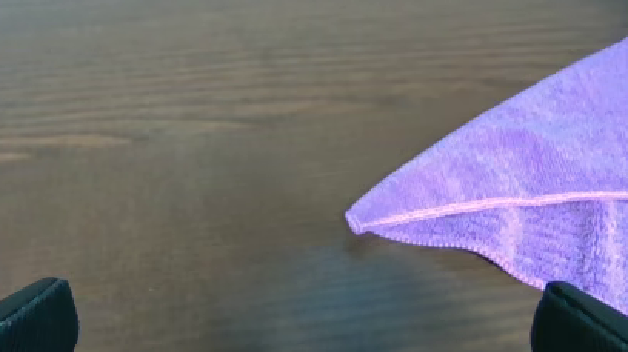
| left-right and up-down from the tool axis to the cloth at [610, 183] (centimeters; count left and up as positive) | -17.6, -7.8 |
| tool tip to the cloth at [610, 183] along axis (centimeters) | 16.8 |
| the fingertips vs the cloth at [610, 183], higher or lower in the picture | lower |
